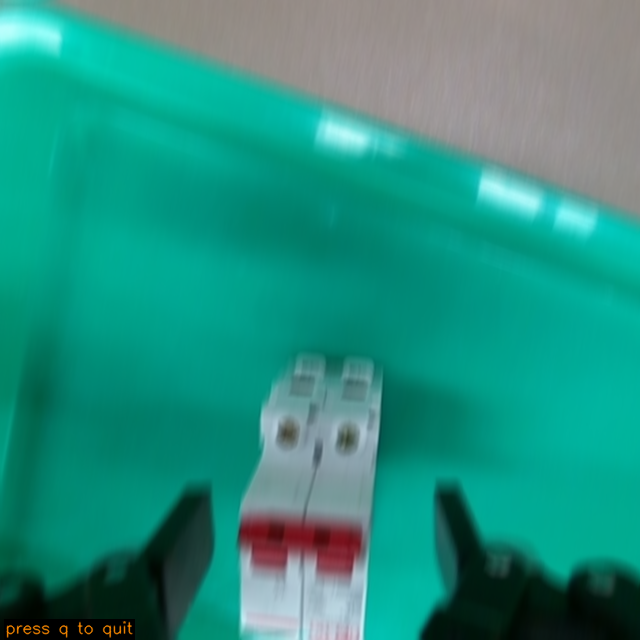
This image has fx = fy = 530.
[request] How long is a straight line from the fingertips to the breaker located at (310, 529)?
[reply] around 32 millimetres
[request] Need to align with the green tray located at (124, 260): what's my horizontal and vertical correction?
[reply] left by 73 millimetres / up by 76 millimetres
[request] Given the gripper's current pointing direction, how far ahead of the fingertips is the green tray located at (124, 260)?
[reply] around 36 millimetres
